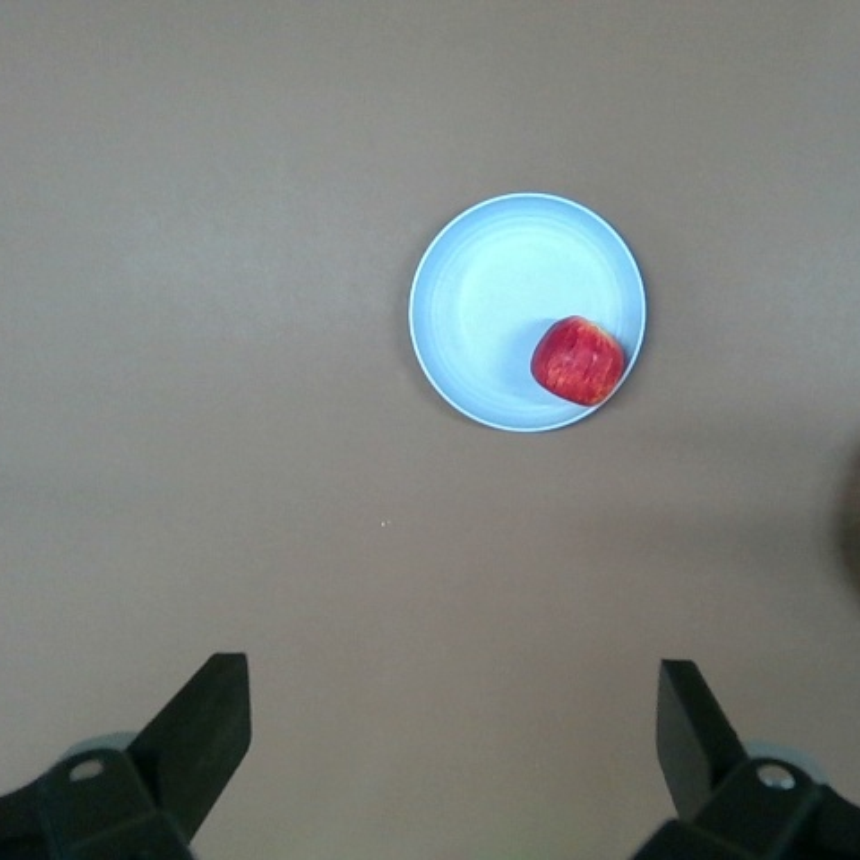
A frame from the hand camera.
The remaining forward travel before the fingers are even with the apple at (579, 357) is 407 mm.
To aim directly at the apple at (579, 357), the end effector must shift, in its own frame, up.
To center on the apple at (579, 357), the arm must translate right.
